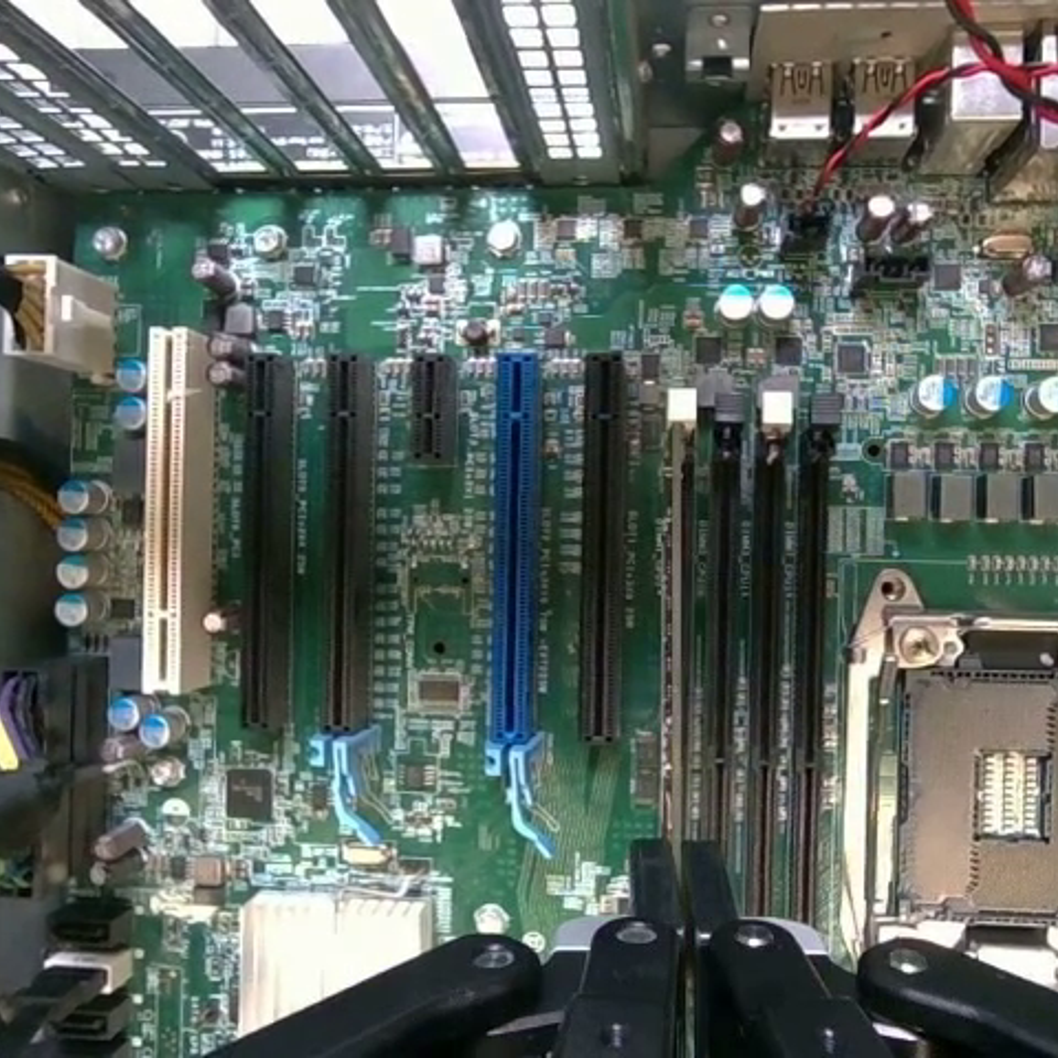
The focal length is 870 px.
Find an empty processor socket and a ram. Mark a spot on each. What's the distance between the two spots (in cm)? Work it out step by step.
Empty processor socket: at (1008, 792), depth ≈ 20.0 cm
Ram: at (679, 642), depth ≈ 20.5 cm
Offset in the image plane ≈ 8.3 cm
Depth offset = 20.5 − 20.0 = 0.5 cm
Total distance = √(offset in the image plane² + depth offset²) = √(8.3² + 0.5²) = 8.3 cm
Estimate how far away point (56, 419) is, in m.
0.22
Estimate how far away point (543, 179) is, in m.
0.21
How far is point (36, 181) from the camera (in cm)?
21.1
